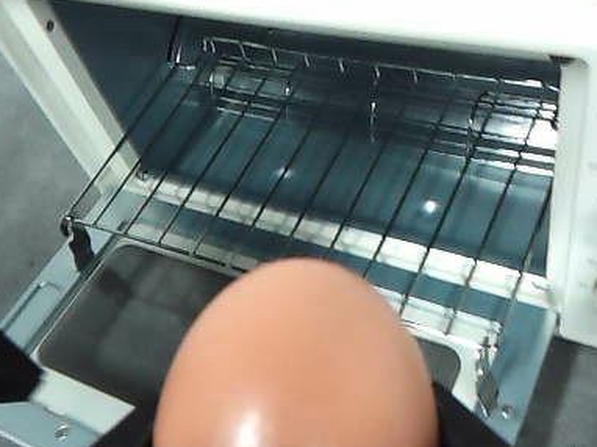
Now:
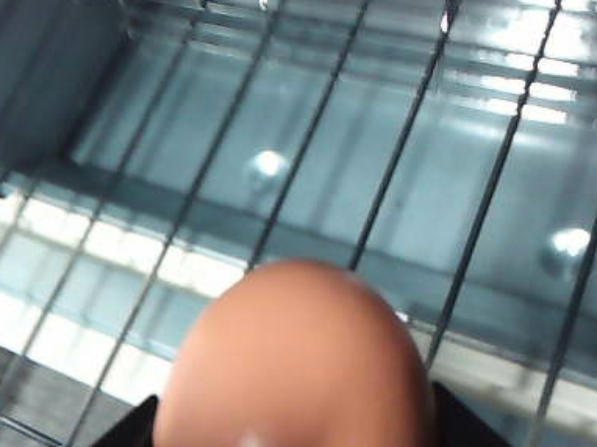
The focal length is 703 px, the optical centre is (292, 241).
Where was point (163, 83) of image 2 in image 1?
[229, 136]
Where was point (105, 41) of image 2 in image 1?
[200, 114]
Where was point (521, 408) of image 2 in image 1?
[387, 261]
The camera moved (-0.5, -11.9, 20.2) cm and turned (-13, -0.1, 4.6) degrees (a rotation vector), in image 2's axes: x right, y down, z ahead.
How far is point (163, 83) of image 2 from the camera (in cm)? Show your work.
Match in image 1: (229, 136)
Lens distortion: small
Corrected for the turn = (229, 136) rotated by (13, 0.1, -4.6) degrees = (211, -30)
Shift in y = -30 − 83 = -113 px
Pixels from centre = -30 − 241 = -271 px
Depth = (focal length × move down − pixels from centre × move ahead) ÷ shift = (703 × (-11.9) − (-271) × 20.2) ÷ (-113) = (-8365.7 − (-5474.2)) ÷ (-113) = -2891.5 ÷ (-113) = 25.6 cm
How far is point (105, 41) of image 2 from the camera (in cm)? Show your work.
Match in image 1: (200, 114)
Lens distortion: small
Corrected for the turn = (200, 114) rotated by (13, 0.1, -4.6) degrees = (178, -52)
Shift in y = -52 − 41 = -93 px
Pixels from centre = -52 − 241 = -293 px
Depth = (focal length × move down − pixels from centre × move ahead) ÷ shift = (703 × (-11.9) − (-293) × 20.2) ÷ (-93) = (-8365.7 − (-5918.6)) ÷ (-93) = -2447.1 ÷ (-93) = 26.3 cm
